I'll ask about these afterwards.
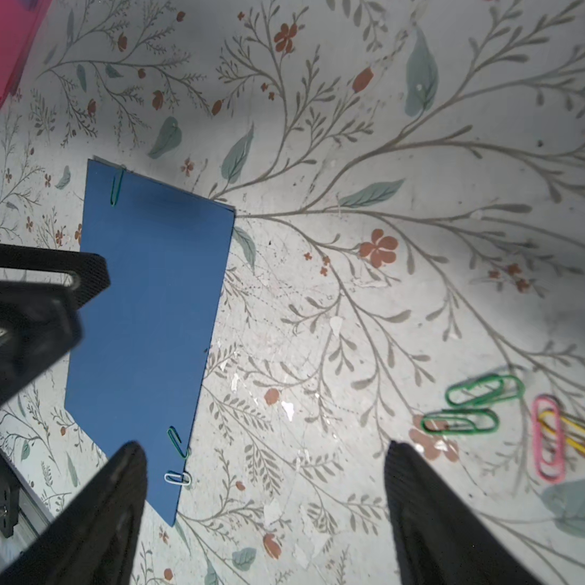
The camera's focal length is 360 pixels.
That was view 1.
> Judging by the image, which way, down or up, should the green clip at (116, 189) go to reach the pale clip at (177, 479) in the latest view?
Down
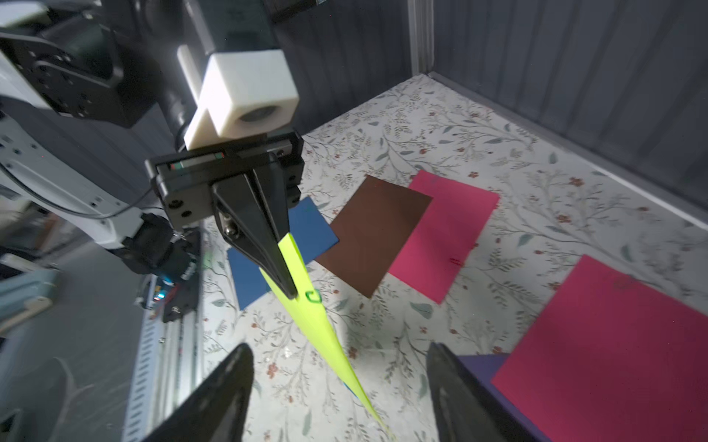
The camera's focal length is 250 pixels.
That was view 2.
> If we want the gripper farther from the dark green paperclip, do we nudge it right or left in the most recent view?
Right
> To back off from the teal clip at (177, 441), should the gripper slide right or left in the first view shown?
Right
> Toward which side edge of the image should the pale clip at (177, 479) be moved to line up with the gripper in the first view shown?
Right
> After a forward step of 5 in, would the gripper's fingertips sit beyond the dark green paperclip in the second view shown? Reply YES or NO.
YES
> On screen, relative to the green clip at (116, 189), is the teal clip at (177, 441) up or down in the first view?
Down
